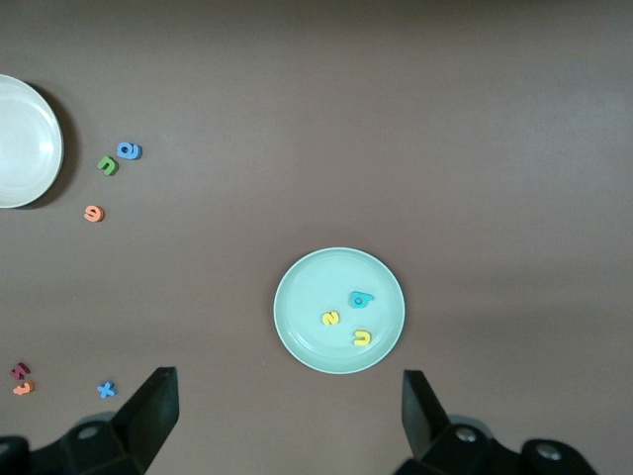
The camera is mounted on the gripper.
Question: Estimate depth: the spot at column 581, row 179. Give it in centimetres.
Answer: In camera coordinates, the spot at column 581, row 179 has a depth of 55.9 centimetres.

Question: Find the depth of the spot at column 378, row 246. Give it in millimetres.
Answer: The spot at column 378, row 246 has a depth from the camera of 589 millimetres.

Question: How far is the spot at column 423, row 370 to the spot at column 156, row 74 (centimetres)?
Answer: A string stretched from the spot at column 423, row 370 to the spot at column 156, row 74 would measure 61.9 centimetres.

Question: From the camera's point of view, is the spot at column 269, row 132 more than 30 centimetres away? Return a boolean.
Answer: True

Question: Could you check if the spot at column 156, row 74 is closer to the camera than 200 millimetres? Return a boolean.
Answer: False

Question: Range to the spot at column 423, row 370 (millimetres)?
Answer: The z-distance from the camera to the spot at column 423, row 370 is 609 millimetres.

